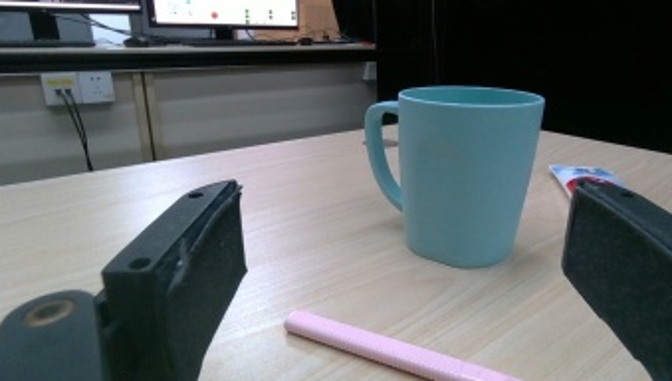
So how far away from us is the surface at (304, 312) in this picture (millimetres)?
I'd say 215 mm.
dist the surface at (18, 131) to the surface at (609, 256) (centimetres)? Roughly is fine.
Around 143 cm.
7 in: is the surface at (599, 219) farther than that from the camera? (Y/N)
N
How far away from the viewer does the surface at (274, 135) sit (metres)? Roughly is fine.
It's 1.64 m away.
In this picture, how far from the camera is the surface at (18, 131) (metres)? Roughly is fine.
The surface at (18, 131) sits about 1.19 m away.
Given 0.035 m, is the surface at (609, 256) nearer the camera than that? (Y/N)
N
